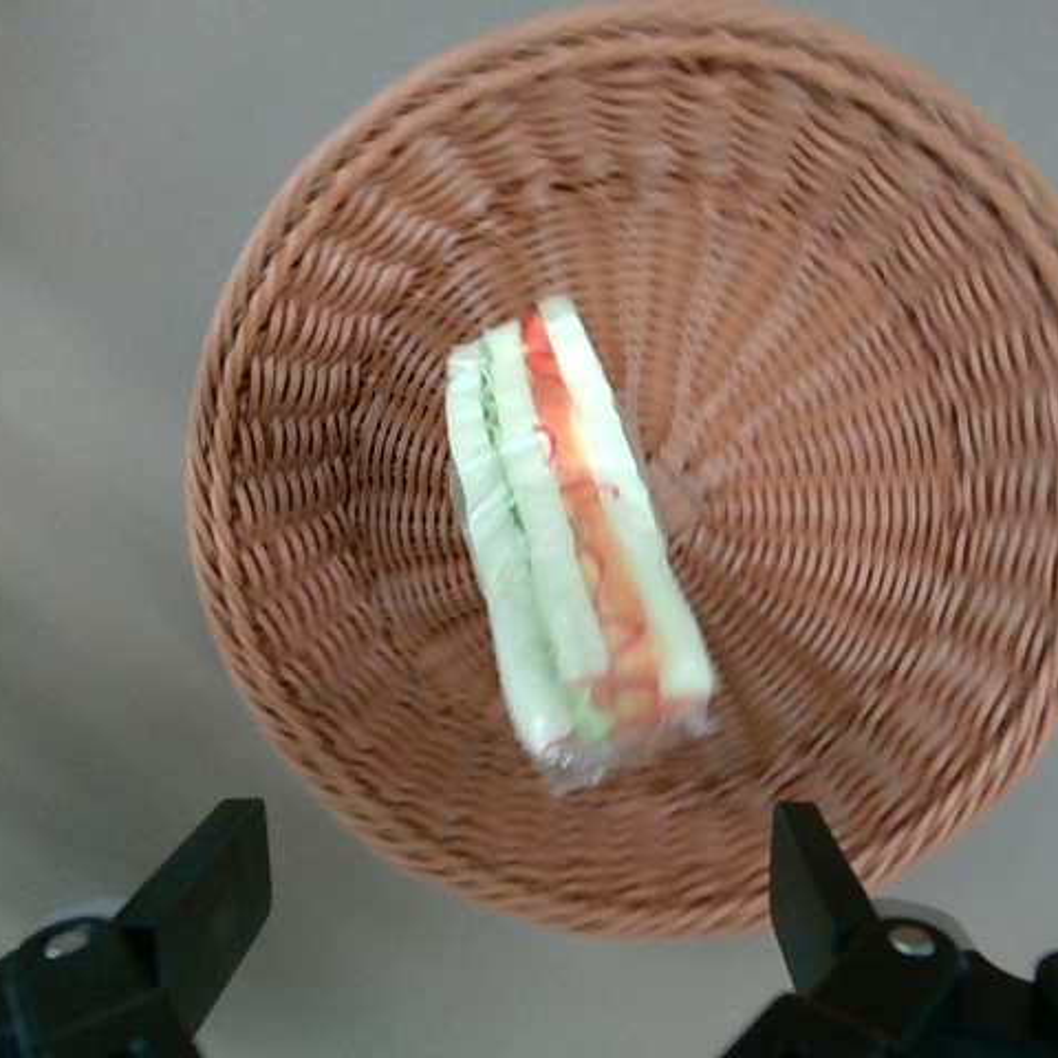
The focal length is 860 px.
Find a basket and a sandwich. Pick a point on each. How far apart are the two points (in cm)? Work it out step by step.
Basket: pixel (895, 508), depth ~ 29.9 cm
Sandwich: pixel (574, 554), depth ~ 21.3 cm
Difference in the image plane ~ 11.2 cm
Depth difference = 29.9 - 21.3 = 8.6 cm
Total distance = sqrt(difference in the image plane**2 + depth difference**2) = sqrt(11.2**2 + 8.6**2) = 14.1 cm
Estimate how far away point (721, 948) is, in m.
0.352
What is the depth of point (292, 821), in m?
0.355
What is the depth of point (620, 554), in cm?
21.3
